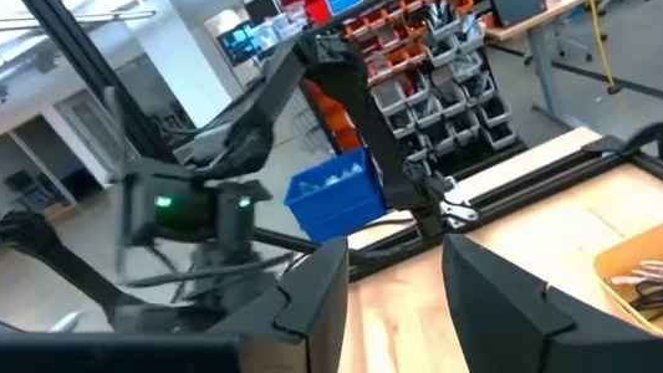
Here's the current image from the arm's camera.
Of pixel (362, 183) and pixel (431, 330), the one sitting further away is pixel (362, 183).
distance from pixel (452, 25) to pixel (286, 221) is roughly 189cm
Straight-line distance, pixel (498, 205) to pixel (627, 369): 76cm.
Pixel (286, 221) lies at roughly 323cm from the camera.
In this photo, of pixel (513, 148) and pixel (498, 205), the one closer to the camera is pixel (498, 205).
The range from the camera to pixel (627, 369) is 4cm.
